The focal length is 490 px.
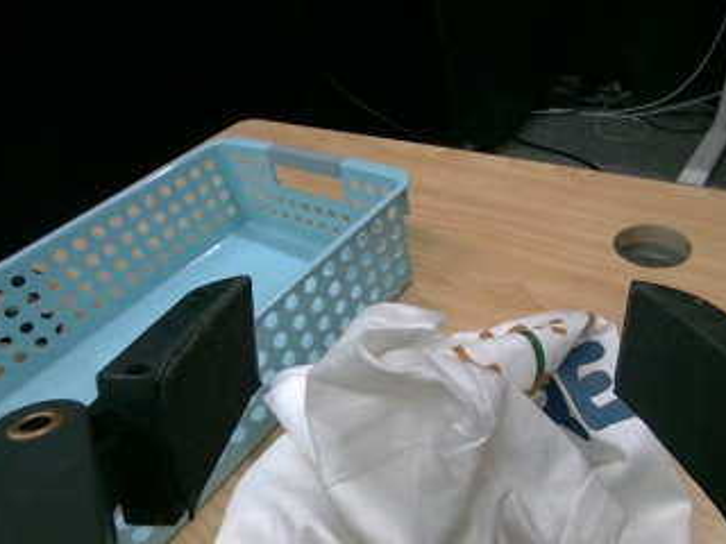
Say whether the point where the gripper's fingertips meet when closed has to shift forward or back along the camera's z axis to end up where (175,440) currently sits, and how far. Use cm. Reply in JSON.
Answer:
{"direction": "back", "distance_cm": 4.4}

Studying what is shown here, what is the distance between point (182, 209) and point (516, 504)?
355 millimetres

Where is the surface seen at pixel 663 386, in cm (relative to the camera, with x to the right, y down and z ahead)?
(5.0, 1.9, 7.8)

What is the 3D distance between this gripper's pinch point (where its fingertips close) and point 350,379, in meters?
0.071

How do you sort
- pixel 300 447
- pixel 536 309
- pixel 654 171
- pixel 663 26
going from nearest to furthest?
1. pixel 300 447
2. pixel 536 309
3. pixel 654 171
4. pixel 663 26

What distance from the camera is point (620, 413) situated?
0.201 meters

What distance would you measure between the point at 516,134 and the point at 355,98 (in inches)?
24.05

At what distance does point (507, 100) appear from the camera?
1591 mm

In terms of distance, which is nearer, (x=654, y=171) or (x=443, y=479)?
(x=443, y=479)

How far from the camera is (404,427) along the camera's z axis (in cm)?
18.0

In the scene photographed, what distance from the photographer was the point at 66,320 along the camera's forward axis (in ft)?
1.227

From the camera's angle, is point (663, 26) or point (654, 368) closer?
point (654, 368)

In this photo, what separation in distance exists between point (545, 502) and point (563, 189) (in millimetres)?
305

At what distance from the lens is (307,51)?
4.913 feet

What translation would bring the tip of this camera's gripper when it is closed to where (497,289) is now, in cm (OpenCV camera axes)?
(7.7, 0.5, 22.4)

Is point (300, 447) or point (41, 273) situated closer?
point (300, 447)

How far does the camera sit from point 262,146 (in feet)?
1.317

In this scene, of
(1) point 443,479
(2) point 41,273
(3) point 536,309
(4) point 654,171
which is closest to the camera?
(1) point 443,479

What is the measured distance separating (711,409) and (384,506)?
0.414 ft

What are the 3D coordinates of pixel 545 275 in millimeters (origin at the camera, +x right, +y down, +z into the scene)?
(127, 2, 335)

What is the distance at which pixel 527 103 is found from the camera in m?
1.742

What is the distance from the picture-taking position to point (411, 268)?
0.372m

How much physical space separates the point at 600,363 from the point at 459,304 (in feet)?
0.418

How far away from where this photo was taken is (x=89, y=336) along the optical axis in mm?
388

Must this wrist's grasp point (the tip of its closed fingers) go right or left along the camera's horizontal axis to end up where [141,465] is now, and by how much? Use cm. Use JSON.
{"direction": "left", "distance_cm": 4.5}

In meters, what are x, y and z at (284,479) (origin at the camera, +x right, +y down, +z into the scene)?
(-0.033, 0.089, 0.213)

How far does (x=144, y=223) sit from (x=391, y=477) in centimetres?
30.8
